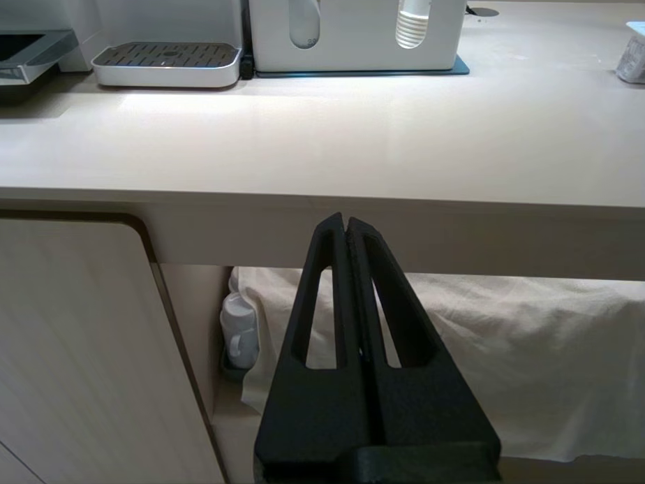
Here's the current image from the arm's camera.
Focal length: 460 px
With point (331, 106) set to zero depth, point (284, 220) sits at -0.12 m.
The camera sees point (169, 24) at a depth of 0.62 m.
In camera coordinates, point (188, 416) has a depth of 0.70 m.
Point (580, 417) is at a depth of 0.74 m.
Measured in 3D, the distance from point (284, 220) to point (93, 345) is 0.34 m.
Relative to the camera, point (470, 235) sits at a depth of 0.44 m.
